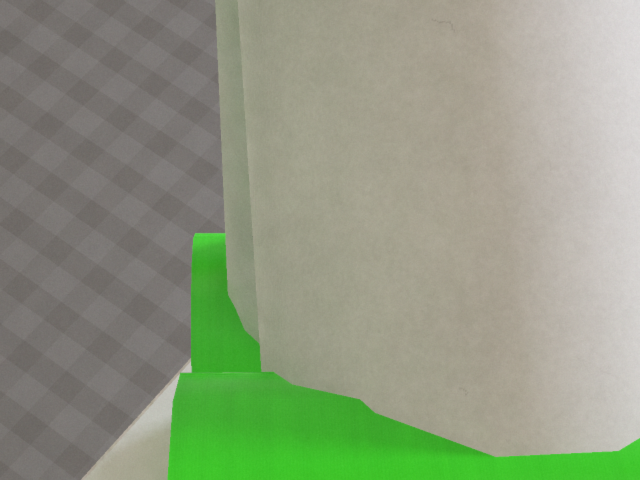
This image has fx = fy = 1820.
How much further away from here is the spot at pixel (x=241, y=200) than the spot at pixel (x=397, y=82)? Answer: The front-to-back separation from the spot at pixel (x=397, y=82) back to the spot at pixel (x=241, y=200) is 38.0 cm.
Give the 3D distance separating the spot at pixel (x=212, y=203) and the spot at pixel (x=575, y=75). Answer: A straight line from the spot at pixel (x=212, y=203) to the spot at pixel (x=575, y=75) would be 179.7 cm long.
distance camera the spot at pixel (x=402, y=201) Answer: The spot at pixel (x=402, y=201) has a depth from the camera of 21.8 cm.
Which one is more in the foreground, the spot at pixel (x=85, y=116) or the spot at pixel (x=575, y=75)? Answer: Of the two, the spot at pixel (x=85, y=116) and the spot at pixel (x=575, y=75), the one nearest the camera is the spot at pixel (x=575, y=75).
